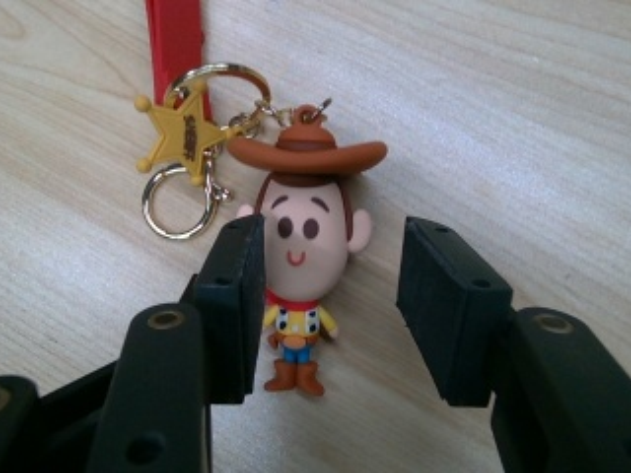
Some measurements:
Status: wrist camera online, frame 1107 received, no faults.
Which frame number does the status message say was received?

The status message says frame 1107 was received.

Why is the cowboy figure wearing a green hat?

The hat is brown, not green.

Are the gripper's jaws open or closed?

The gripper's jaws are open, with a gap between them.

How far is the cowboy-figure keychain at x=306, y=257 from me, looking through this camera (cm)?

about 9.2cm

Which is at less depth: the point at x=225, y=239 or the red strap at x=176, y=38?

the point at x=225, y=239

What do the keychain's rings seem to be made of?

They seem to be made of shiny gold-coloured metal.

